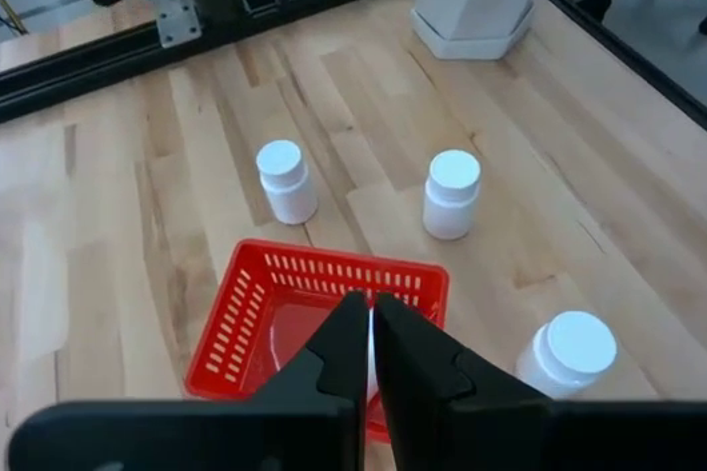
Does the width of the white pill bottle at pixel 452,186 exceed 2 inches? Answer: nope
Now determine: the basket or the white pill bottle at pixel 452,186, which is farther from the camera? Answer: the basket
